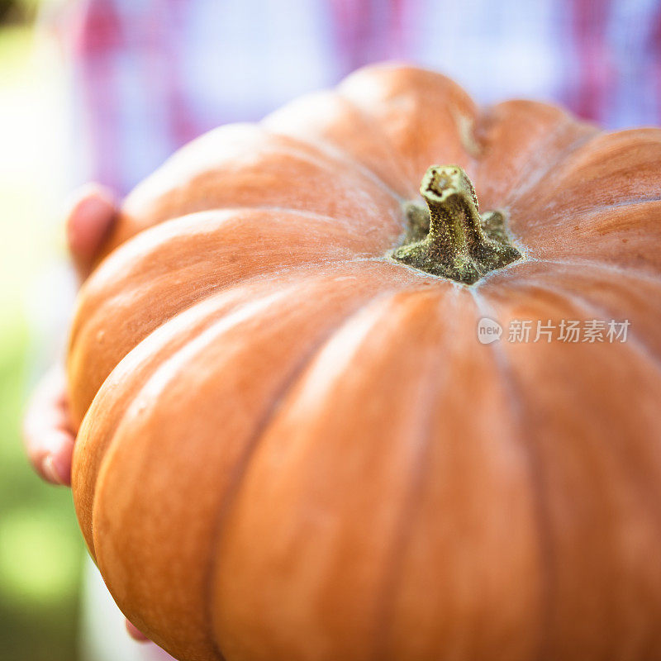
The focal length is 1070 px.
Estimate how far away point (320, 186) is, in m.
0.427
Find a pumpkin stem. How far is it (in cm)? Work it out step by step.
Position in the image: (454, 230)
Edge pixels: (422, 178), (483, 274)
Size in the image = √((483 − 422)² + (274 − 178)²) = 114 px
Real size ≈ 4.2 cm
Depth = focal length × real size ÷ size in the image = 1070 × 4.2 ÷ 114 = 39.4 cm
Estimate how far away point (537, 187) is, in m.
0.434
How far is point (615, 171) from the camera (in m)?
0.413
